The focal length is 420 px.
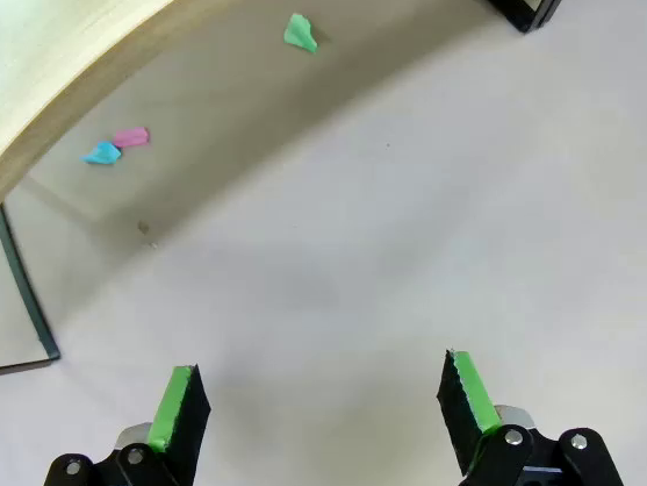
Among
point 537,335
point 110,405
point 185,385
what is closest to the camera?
point 185,385

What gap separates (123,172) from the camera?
0.847 ft

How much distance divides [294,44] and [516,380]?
249 millimetres

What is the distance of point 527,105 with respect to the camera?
0.235 meters

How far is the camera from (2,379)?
0.254 meters

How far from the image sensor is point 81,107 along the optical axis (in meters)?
0.098

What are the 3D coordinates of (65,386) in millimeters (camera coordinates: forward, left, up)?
(247, 183, -99)

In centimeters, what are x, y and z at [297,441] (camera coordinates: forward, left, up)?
(22.8, 1.5, -11.6)

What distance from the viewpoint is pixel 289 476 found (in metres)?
0.226

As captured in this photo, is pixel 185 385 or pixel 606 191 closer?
pixel 185 385

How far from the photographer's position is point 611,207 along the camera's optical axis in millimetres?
223

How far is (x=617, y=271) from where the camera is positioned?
21.8 cm

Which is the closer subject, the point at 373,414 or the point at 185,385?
the point at 185,385

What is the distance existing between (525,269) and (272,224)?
0.492 feet

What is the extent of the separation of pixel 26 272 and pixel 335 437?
24.9cm

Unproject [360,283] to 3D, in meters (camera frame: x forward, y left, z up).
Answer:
(0.235, -0.021, -0.022)

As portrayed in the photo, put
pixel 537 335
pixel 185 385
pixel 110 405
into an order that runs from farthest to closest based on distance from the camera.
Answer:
pixel 110 405 → pixel 537 335 → pixel 185 385

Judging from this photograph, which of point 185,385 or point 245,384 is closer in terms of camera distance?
point 185,385

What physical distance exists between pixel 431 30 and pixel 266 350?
0.226 meters

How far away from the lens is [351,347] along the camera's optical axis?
23.1 cm

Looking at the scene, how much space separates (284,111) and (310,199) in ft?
0.193

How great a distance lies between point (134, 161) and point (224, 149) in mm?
65

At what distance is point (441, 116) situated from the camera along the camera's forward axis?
0.240 metres
